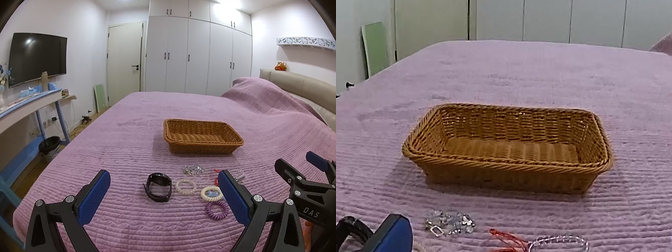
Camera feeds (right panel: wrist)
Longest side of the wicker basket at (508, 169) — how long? 0.29 meters
